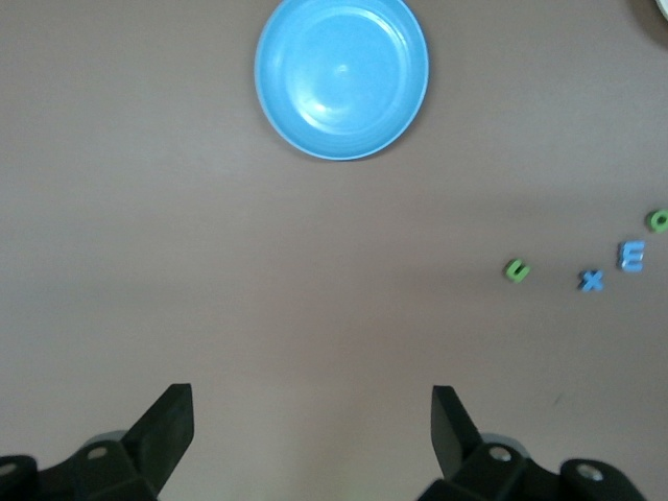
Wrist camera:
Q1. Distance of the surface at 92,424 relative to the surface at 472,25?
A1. Approximately 0.77 metres.

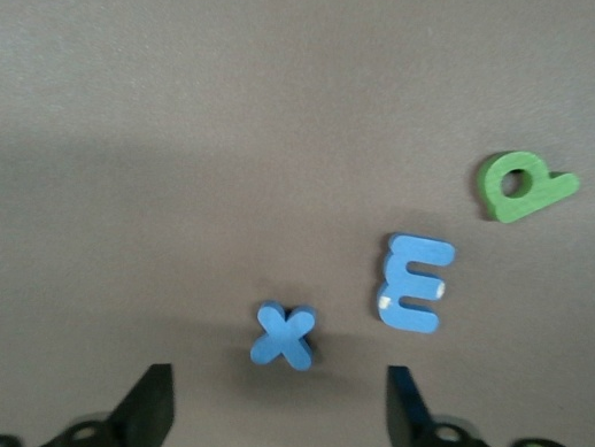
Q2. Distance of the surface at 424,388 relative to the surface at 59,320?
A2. Approximately 0.15 metres.

